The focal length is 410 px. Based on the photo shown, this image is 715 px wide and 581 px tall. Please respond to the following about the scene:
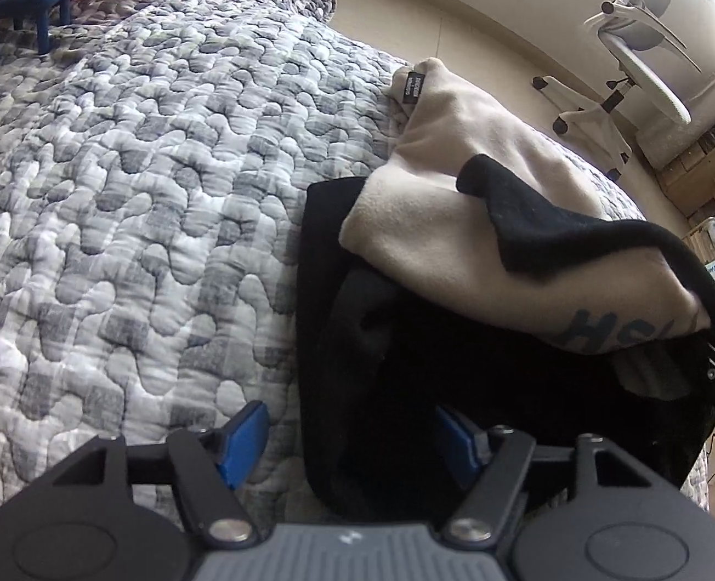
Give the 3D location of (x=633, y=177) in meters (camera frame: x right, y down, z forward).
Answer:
(1.327, -0.565, 1.598)

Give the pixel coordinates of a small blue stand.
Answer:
(24, 11)

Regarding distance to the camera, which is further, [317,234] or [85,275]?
[317,234]

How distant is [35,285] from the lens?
0.451 ft

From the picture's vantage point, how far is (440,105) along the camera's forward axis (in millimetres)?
253

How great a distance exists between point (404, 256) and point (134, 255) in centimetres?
11.7

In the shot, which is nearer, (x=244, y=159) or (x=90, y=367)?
(x=90, y=367)

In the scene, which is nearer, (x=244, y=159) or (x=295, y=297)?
(x=295, y=297)

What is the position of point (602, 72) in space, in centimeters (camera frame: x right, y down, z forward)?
(131.0, -118.7, 167.9)

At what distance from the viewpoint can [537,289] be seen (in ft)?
0.501

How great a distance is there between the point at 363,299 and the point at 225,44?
22.7 cm

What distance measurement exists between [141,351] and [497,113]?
26.6 centimetres

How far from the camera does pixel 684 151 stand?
5.249 ft

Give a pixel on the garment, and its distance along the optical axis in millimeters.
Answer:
[465,257], 163 millimeters

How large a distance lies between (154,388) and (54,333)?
0.050 metres

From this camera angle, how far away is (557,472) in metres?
0.085

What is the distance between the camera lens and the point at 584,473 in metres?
0.073

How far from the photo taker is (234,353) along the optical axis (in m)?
0.163

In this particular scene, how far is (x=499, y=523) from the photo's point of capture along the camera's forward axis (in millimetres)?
61
